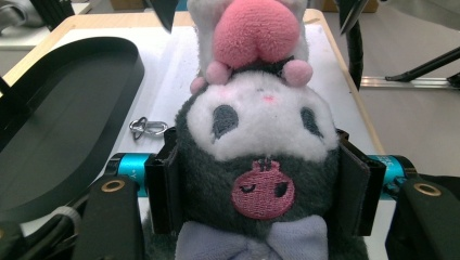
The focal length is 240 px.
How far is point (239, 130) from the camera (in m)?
0.063
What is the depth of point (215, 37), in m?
0.074
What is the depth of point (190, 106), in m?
0.075
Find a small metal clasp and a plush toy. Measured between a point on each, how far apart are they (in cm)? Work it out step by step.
Small metal clasp: pixel (141, 126), depth: about 28.9 cm
Plush toy: pixel (257, 139), depth: about 6.2 cm
Difference in the image plane: about 11.6 cm
Depth difference = 28.9 - 6.2 = 22.7 cm
Total distance = sqrt(difference in the image plane^2 + depth difference^2) = sqrt(11.6^2 + 22.7^2) = 25.5 cm
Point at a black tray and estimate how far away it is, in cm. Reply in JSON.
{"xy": [77, 88], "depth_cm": 35.0}
